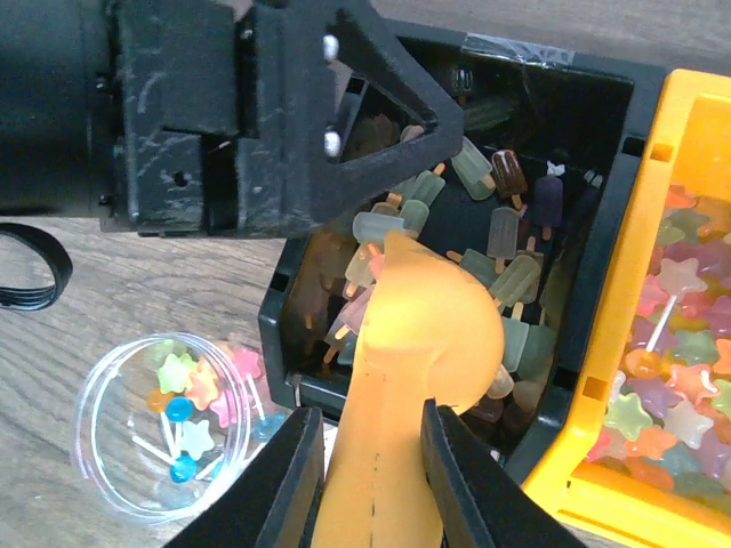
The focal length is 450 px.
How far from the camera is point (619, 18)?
255 mm

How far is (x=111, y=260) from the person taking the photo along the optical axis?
0.948ft

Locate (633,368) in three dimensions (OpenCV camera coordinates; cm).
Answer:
(12.8, 4.5, 20.9)

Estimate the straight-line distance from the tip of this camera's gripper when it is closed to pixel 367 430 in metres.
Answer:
0.002

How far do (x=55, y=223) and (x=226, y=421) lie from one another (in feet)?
0.608

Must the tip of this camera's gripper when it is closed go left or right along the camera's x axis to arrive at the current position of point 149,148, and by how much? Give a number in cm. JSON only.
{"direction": "left", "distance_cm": 4.1}

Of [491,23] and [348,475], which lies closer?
[348,475]

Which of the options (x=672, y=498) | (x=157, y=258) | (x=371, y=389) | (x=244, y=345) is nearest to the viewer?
(x=371, y=389)

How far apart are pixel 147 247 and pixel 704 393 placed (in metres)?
0.315

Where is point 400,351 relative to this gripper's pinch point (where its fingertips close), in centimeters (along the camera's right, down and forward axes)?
(0.9, -1.3, 3.0)

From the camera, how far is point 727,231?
21.3 cm

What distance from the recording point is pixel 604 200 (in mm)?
165

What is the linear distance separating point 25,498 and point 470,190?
32.4 cm

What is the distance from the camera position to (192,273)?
0.276 metres

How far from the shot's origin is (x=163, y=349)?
0.268 meters

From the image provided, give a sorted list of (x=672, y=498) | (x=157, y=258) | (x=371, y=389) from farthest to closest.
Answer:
(x=157, y=258) → (x=672, y=498) → (x=371, y=389)

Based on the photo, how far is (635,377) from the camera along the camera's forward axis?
20.8cm

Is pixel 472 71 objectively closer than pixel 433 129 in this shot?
No

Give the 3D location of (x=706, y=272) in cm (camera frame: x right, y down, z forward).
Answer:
(16.5, -0.1, 21.2)

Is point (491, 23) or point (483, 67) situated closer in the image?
point (483, 67)

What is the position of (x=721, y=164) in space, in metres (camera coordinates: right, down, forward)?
(0.157, -0.048, 0.193)

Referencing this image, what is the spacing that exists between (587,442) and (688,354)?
0.098 meters

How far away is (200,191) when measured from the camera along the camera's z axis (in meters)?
0.088

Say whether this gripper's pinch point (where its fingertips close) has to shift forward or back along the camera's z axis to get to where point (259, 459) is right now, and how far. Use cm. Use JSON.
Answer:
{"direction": "back", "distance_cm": 2.5}

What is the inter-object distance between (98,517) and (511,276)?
273mm

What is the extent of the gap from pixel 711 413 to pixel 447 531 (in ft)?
0.634

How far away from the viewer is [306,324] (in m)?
0.208
